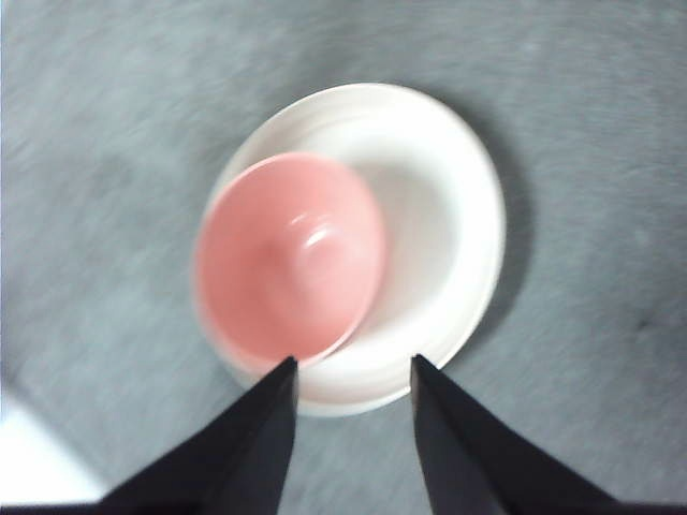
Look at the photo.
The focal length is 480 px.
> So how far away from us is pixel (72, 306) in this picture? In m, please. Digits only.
0.419
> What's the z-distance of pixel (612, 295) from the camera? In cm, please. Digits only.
23.4
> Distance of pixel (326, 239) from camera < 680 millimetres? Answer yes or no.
Yes
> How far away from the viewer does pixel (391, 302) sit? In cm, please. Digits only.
27.5
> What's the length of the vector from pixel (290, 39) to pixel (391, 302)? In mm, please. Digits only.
229
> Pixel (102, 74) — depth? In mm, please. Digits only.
479
